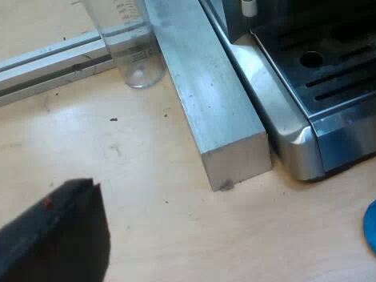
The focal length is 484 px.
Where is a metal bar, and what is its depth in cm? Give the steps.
Pixel: (196, 82)
Edge pixels: (161, 50), (214, 30)
Apparent size = √((214 − 161)² + (50 − 30)²) = 57 px
Actual size ≈ 5.0 cm
Depth = focal length × actual size ÷ apparent size = 484 × 5.0 ÷ 57 = 42.5 cm
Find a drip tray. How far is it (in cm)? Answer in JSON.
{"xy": [348, 126], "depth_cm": 34.9}
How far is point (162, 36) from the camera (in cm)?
44.2
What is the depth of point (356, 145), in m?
0.362
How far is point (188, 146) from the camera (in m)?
0.419
